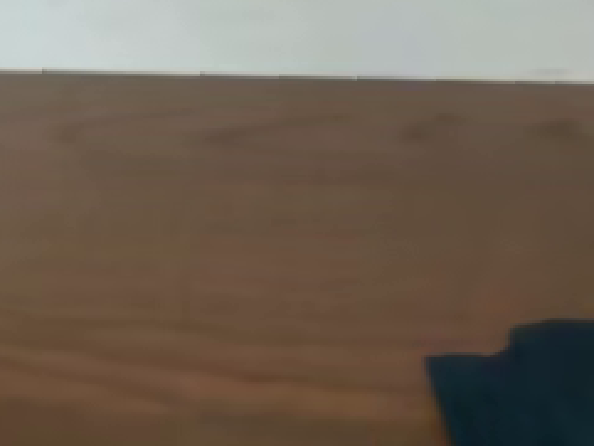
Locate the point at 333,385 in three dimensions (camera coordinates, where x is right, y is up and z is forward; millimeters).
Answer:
(16, -68, 340)

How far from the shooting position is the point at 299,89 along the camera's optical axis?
0.586 m

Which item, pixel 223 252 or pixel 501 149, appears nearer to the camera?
pixel 223 252

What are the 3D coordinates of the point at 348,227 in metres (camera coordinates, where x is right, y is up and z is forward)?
(0.029, -0.002, 0.436)

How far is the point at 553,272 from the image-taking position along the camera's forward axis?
1.300 feet

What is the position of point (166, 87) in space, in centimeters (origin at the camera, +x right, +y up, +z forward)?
(-9.6, 10.1, 60.0)

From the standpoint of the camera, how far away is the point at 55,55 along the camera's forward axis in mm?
627

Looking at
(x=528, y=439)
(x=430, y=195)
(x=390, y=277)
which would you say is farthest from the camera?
(x=430, y=195)

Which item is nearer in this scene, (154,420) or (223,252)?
(154,420)

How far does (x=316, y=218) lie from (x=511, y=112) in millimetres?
184

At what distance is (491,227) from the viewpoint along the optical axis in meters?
0.430

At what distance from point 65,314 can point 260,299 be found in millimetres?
92

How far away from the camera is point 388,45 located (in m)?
0.578

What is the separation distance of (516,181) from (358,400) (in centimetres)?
19.7

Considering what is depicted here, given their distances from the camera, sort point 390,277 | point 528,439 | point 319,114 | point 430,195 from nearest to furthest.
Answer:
1. point 528,439
2. point 390,277
3. point 430,195
4. point 319,114

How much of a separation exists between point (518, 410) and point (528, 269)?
10.1 centimetres

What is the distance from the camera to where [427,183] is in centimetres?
47.2

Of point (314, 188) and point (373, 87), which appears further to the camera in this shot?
point (373, 87)

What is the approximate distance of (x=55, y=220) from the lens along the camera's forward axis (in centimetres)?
45.6

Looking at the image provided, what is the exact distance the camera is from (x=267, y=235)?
1.420ft

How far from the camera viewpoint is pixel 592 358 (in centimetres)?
33.3

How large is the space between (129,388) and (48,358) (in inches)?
1.71

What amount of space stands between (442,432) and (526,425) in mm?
33
